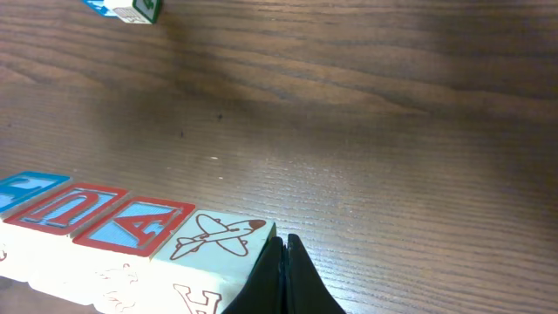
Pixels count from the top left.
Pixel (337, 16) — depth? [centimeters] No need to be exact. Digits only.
23
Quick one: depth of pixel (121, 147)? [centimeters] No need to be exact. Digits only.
26
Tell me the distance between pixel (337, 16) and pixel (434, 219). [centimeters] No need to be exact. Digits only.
17
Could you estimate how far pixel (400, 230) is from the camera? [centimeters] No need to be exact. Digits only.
20
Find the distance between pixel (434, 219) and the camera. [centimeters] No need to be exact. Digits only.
20
